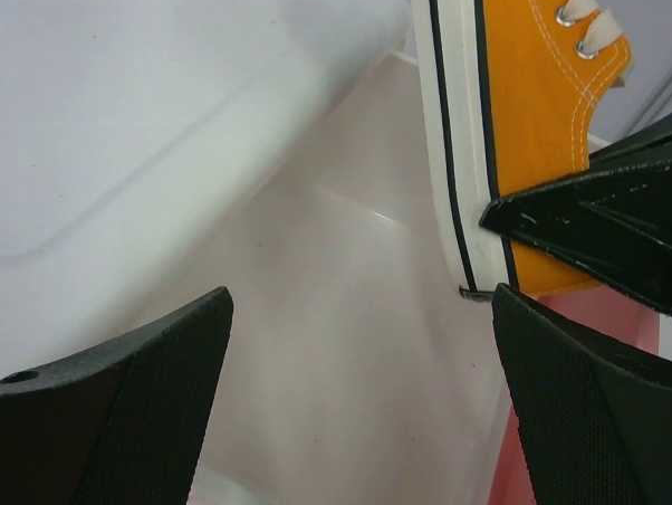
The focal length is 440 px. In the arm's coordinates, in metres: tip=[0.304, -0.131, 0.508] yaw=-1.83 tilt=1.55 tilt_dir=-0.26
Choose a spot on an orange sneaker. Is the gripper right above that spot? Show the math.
Orange sneaker: at (521, 54)
Where the gripper would land: (317, 443)
Error right in the image ≈ 0.058 m
Error up in the image ≈ 0.087 m
Image right, in the arm's axes = (cos(yaw), sin(yaw)) = (cos(-1.83), sin(-1.83)) = (-0.256, -0.967)
Image up, in the arm's axes = (-sin(yaw), cos(yaw)) = (0.967, -0.256)
Move = error right × image right + error up × image up = 0.058 × (-0.256, -0.967) + 0.087 × (0.967, -0.256) = (0.069, -0.078) m
Target = tip + move = (0.304, -0.131) + (0.069, -0.078) = (0.373, -0.209) m
Length of the move = √(0.069² + (-0.078)²) = 0.104 m
Lined up (within 0.02 m)? 0.104 ≥ 0.02, so no
